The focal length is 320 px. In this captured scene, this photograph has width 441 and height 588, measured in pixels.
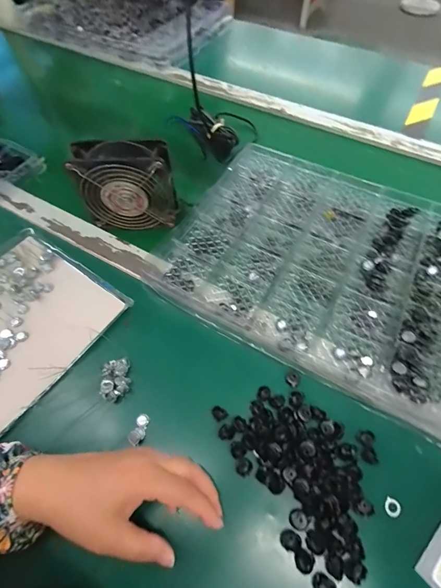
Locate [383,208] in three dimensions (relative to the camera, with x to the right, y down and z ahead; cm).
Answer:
(23.5, -12.4, 46.8)

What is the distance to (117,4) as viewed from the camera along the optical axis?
0.947 meters

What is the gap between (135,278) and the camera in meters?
0.423

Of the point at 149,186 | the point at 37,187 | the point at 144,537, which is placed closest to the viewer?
the point at 144,537

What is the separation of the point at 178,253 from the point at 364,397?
0.892ft

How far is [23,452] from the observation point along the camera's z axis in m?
0.278

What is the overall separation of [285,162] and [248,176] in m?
0.070

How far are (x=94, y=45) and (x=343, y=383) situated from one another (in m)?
0.984

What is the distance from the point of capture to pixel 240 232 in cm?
44.3

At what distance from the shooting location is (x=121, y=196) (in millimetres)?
427

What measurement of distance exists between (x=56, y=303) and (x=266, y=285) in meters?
0.260

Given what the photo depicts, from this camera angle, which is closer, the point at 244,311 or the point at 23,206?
the point at 244,311

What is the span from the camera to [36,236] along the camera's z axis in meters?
0.454

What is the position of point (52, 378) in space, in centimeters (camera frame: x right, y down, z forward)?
(-17.8, 8.9, 34.4)

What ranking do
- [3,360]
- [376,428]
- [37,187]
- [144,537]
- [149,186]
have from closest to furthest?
[144,537] → [376,428] → [3,360] → [149,186] → [37,187]

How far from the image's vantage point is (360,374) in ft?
1.126

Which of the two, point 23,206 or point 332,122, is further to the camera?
point 332,122

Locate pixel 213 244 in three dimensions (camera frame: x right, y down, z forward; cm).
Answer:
(-0.9, -6.5, 42.9)

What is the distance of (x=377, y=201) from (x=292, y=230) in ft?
0.449

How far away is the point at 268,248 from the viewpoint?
1.423 feet

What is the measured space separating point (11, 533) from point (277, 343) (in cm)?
28.1

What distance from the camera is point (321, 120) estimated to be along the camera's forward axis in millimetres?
636

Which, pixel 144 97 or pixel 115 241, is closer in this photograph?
pixel 115 241
